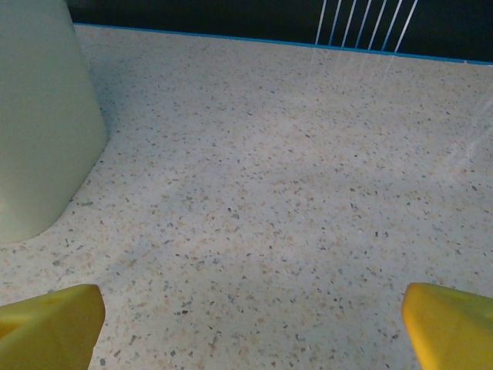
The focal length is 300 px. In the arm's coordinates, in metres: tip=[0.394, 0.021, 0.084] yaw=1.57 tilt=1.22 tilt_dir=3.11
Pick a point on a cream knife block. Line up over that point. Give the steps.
Cream knife block: pixel (51, 125)
Where the gripper would land: (241, 362)
Offset right in the image: about -0.115 m
Offset up in the image: about 0.108 m
Image right, in the arm's axes = (cos(yaw), sin(yaw)) = (cos(1.57), sin(1.57)) = (0.001, 1.000)
Image up, in the arm's axes = (-sin(yaw), cos(yaw)) = (-1.000, 0.001)
Move = offset right * image right + offset up * image up = -0.115 * (0.001, 1.000) + 0.108 * (-1.000, 0.001) = (-0.108, -0.115) m
New position = tip + move = (0.394, 0.021) + (-0.108, -0.115) = (0.286, -0.094) m
Distance to move = sqrt((-0.108)^2 + (-0.115)^2) = 0.158 m
Lined up before moving (within 0.02 m)? 0.158 >= 0.02, so no
